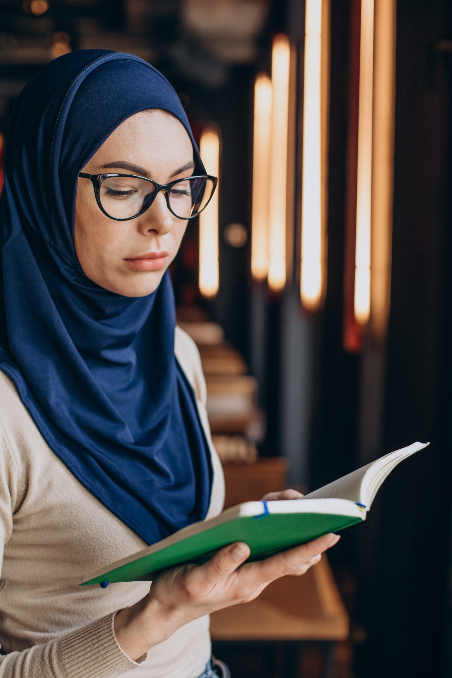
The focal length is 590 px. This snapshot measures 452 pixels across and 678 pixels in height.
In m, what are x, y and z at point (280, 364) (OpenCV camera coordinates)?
(0.45, 0.21, 4.89)

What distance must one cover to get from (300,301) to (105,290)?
8.75 ft

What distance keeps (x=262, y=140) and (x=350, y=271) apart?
3.61 m

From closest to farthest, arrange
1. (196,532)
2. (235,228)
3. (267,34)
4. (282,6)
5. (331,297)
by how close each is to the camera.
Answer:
1. (196,532)
2. (331,297)
3. (282,6)
4. (267,34)
5. (235,228)

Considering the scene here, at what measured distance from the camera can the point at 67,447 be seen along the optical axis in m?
0.83

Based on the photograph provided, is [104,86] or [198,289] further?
[198,289]

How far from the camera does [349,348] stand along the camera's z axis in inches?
95.1

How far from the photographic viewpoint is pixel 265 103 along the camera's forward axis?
17.4ft

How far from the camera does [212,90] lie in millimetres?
7992

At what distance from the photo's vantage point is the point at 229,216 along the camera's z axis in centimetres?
728

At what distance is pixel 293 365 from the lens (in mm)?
4016

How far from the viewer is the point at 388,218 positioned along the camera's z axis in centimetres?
182

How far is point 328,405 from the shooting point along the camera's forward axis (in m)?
3.01

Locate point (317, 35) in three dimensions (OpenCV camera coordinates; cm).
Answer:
(48, -159, 308)

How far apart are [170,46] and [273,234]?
116 inches

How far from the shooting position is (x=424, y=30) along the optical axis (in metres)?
1.68

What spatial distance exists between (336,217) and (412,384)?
1257mm

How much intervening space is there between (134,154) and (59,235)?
0.16 meters

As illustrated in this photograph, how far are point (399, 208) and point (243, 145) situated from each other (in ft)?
18.9

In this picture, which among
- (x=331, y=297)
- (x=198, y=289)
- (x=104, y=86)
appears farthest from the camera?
(x=198, y=289)

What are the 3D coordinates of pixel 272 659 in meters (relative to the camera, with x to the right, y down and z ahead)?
(0.18, 1.28, 2.34)

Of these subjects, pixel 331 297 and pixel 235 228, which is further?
pixel 235 228

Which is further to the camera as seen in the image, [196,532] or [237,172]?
[237,172]
